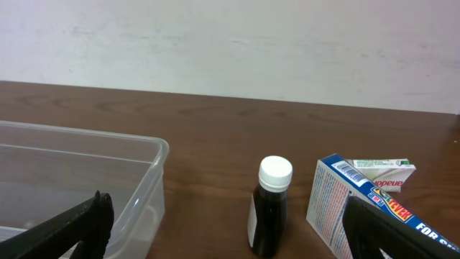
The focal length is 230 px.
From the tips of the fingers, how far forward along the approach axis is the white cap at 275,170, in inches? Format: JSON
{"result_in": 3.9}
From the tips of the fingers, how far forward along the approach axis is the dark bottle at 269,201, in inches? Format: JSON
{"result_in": 3.7}
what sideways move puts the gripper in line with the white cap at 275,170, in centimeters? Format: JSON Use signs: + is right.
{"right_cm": 4.1}
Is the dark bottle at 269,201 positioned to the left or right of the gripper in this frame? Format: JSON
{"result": "right"}
